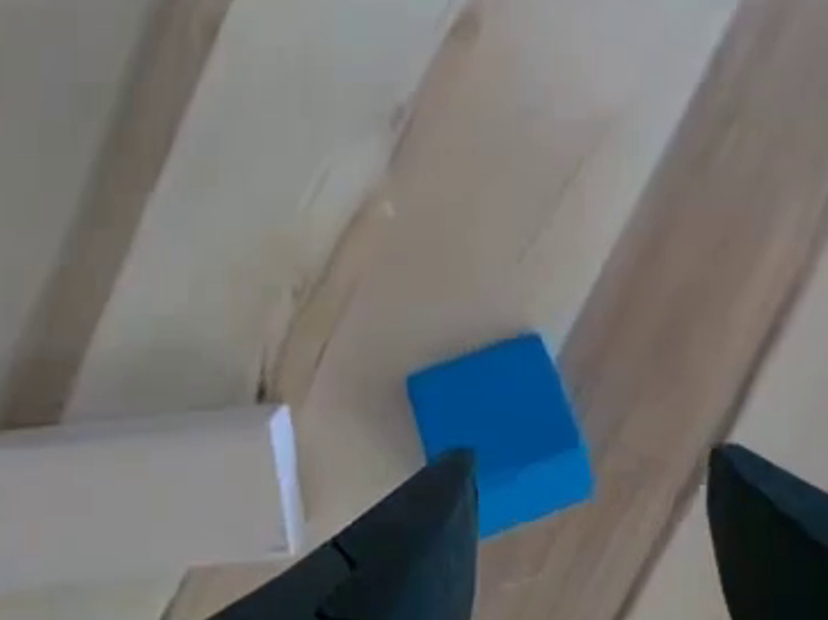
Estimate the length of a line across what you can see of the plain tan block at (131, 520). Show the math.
True size ≈ 3.5 cm
Opposite edges: (120, 421), (138, 575)
Apparent size = √((138 - 120)² + (575 - 421)²) = 155 px
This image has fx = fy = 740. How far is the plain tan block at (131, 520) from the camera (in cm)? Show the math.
Distance from the camera = focal length × true size / apparent size = 740 × 3.5 / 155 = 16.7 cm
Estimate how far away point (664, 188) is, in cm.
16.1
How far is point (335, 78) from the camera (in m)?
0.152
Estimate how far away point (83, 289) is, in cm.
15.8
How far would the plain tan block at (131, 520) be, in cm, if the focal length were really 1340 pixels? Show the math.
Distance from the camera = focal length × true size / apparent size = 1340 × 3.5 / 155 = 30.3 cm
